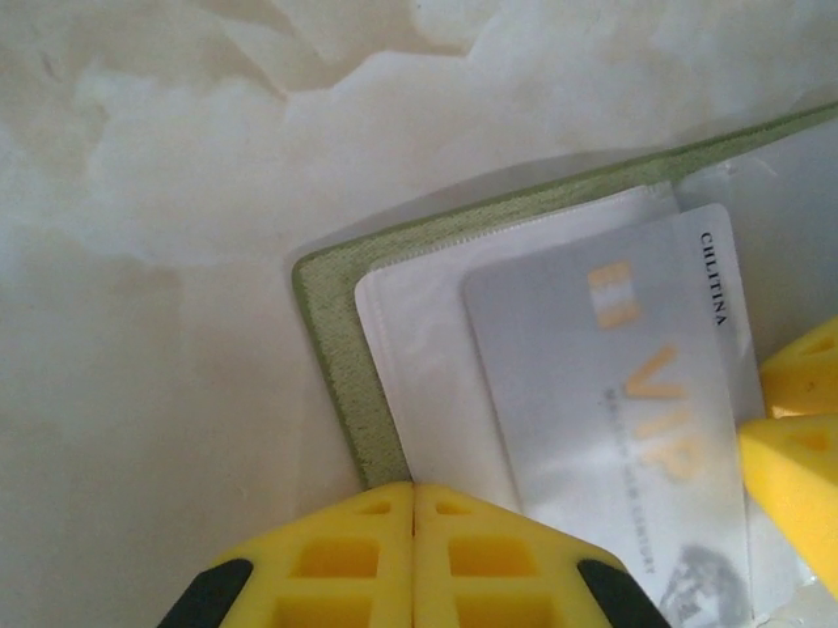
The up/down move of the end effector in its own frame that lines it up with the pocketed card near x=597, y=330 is 1.1 inches up.
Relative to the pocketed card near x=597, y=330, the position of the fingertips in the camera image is lower.
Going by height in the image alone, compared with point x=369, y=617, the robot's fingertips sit higher.
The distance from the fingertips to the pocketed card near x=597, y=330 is 1.9 inches.
